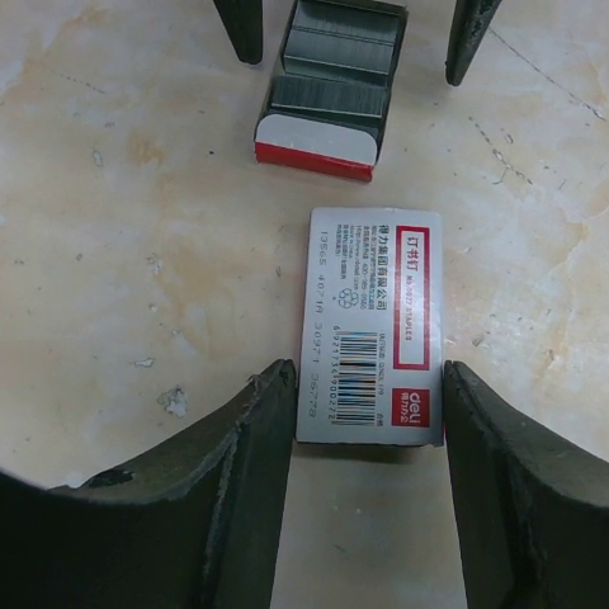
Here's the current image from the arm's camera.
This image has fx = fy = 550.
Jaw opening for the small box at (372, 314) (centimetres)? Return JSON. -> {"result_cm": 3.8}
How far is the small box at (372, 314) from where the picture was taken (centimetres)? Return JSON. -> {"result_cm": 15.3}
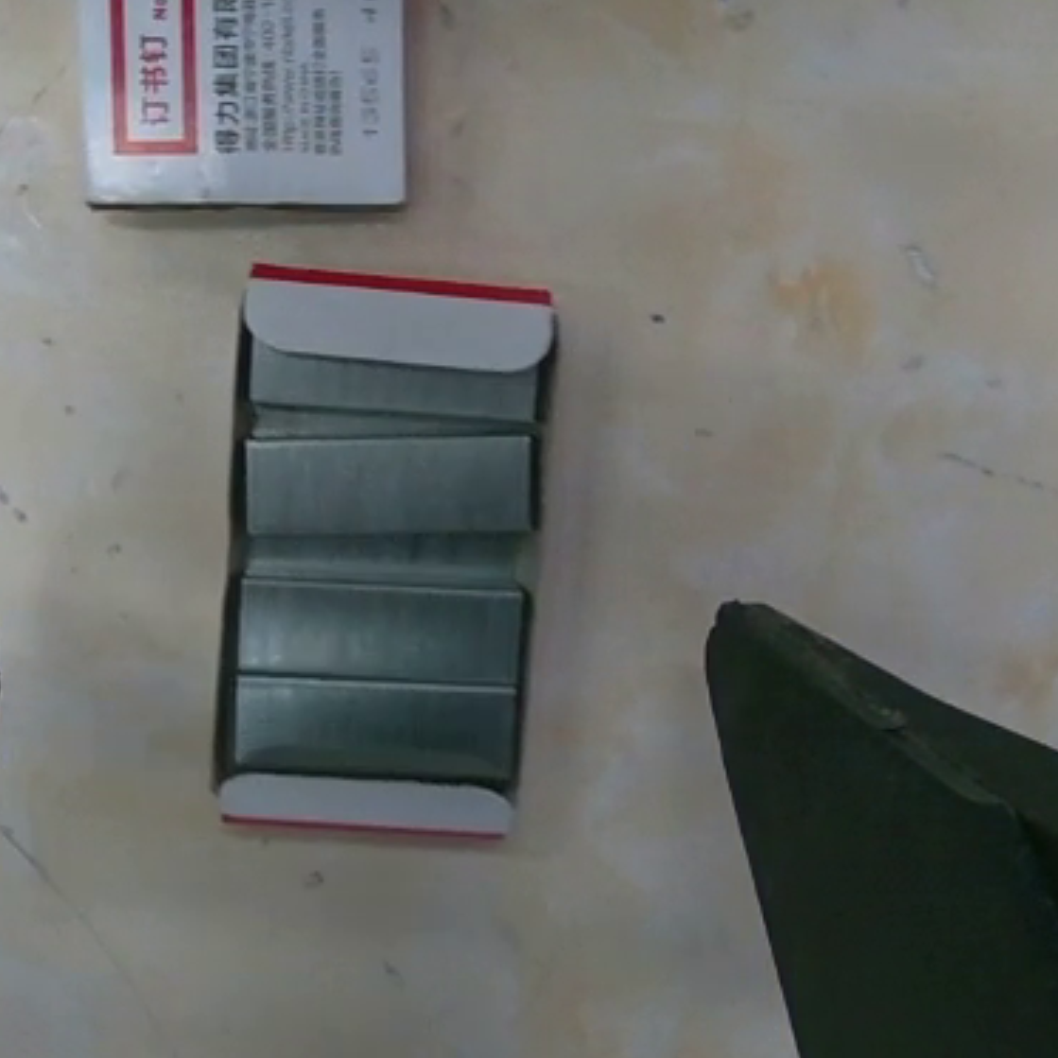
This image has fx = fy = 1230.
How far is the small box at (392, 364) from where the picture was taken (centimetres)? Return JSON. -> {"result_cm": 15.3}
